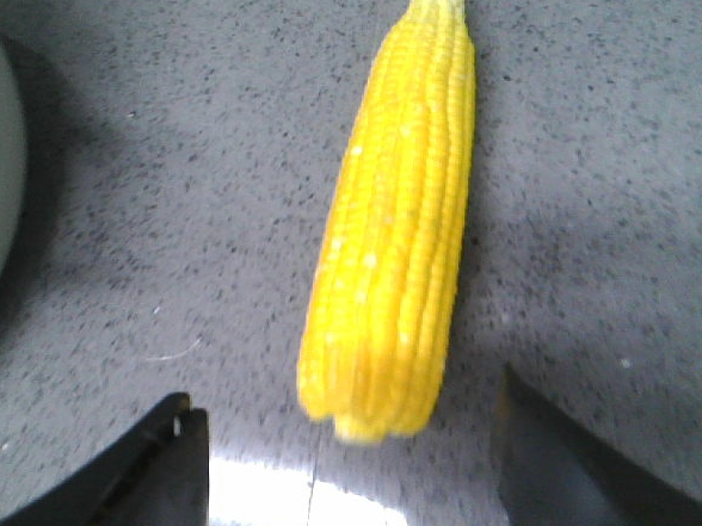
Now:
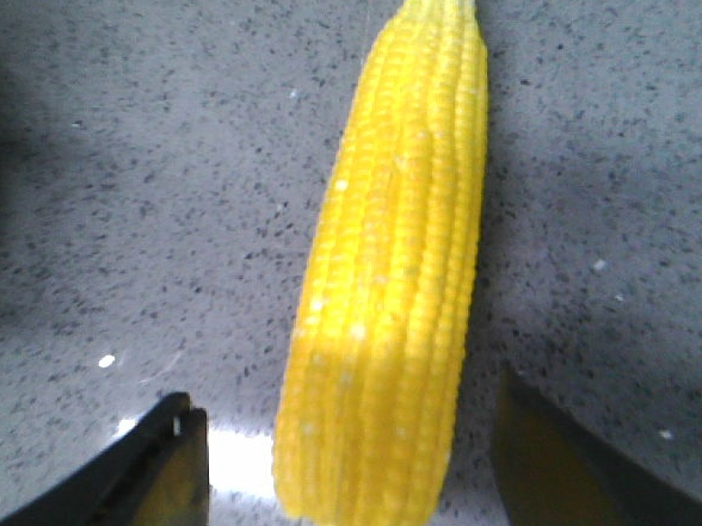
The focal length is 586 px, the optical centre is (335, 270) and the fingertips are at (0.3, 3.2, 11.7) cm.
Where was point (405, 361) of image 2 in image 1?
[407, 284]
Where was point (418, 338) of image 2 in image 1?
[418, 266]
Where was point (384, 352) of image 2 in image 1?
[391, 276]
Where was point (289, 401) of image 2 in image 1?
[314, 320]
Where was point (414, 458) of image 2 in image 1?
[415, 361]
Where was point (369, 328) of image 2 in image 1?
[379, 257]
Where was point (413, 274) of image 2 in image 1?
[414, 217]
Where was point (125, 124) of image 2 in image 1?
[173, 114]
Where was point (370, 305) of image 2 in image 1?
[380, 240]
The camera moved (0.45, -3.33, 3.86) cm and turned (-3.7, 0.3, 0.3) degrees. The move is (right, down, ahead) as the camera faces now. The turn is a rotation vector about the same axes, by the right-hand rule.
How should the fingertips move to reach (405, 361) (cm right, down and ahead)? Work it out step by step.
Same point in image 1: (407, 284)
Lens distortion: small
With the camera's turn undone = (407, 284) rotated by (3.7, -0.3, -0.3) degrees = (404, 246)
Shift in y = 246 - 361 = -115 px
Pixels from centre = 246 - 270 = -24 px
Depth = (focal length * move down - pixels from centre * move ahead) / shift = (586 * (-3.33) - (-24) * 3.86) / (-115) = (-1951.38 - (-92.64)) / (-115) = -1858.74 / (-115) = 16.2 cm
Right of the camera = (x - centre x) * depth / focal length = (405 - 335) * 16.2 / 586 = 1.9 cm
Down from the camera = (y - centre y) * depth / focal length = (361 - 270) * 16.2 / 586 = 2.5 cm
Offset = (right, down, depth) - fingertips = (1.9, 2.5, 16.2) - (0.3, 3.2, 11.7) = (1.6, -0.7, 4.5) cm
If I closed now, would that point be between the fingertips? no
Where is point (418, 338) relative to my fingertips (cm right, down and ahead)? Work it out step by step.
Same point in image 1: (418, 266)
Lens distortion: small
With the camera's turn undone = (418, 266) rotated by (3.7, -0.3, -0.3) degrees = (415, 228)
Shift in y = 228 - 338 = -110 px
Pixels from centre = 228 - 270 = -42 px
Depth = (focal length * move down - pixels from centre * move ahead) / shift = (586 * (-3.33) - (-42) * 3.86) / (-110) = (-1951.38 - (-162.12)) / (-110) = -1789.26 / (-110) = 16.3 cm
Right of the camera = (x - centre x) * depth / focal length = (418 - 335) * 16.3 / 586 = 2.3 cm
Down from the camera = (y - centre y) * depth / focal length = (338 - 270) * 16.3 / 586 = 1.9 cm
Offset = (right, down, depth) - fingertips = (2.3, 1.9, 16.3) - (0.3, 3.2, 11.7) = (2.0, -1.3, 4.6) cm
If I closed now, would that point be between the fingertips? no
